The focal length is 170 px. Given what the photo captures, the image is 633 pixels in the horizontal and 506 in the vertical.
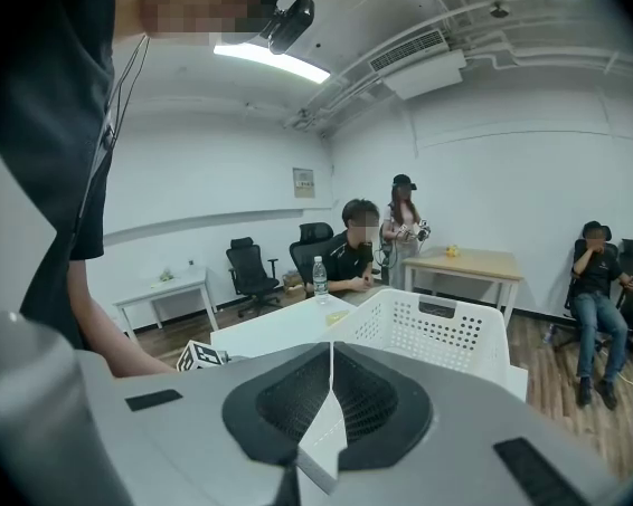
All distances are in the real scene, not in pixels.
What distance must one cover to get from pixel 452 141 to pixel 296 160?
249.5 cm

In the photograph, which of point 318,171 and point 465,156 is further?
point 318,171

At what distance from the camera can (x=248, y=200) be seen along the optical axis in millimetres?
2587

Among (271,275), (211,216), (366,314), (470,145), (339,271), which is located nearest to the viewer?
(366,314)

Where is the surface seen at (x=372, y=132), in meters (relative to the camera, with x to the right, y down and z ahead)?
(0.904, -2.032, 2.421)

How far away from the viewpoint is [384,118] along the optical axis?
86.62 inches

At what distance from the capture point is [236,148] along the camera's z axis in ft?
7.727

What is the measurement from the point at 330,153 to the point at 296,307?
11.389ft

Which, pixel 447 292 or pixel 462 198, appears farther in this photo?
pixel 447 292

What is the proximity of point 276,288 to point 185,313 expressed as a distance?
1550mm

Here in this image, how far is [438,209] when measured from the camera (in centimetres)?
188.8

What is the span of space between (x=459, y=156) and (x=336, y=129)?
2.348 metres

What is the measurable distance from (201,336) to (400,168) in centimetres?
354.7

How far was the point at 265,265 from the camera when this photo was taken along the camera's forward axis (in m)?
2.874

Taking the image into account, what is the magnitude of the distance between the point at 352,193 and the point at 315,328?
2872 millimetres

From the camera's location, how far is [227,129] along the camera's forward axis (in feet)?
7.288

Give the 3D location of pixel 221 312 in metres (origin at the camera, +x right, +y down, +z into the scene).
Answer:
(-1.478, 0.902, 2.397)

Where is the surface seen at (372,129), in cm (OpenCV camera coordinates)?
(90.2, -208.8, 240.1)

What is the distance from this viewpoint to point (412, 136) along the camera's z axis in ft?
6.346

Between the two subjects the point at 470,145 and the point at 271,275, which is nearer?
the point at 470,145

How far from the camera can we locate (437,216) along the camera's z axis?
1916 mm

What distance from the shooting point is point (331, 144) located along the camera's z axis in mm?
3192

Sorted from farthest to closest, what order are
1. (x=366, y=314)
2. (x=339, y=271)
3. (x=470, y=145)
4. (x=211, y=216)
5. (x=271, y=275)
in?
(x=271, y=275) > (x=211, y=216) > (x=470, y=145) > (x=339, y=271) > (x=366, y=314)
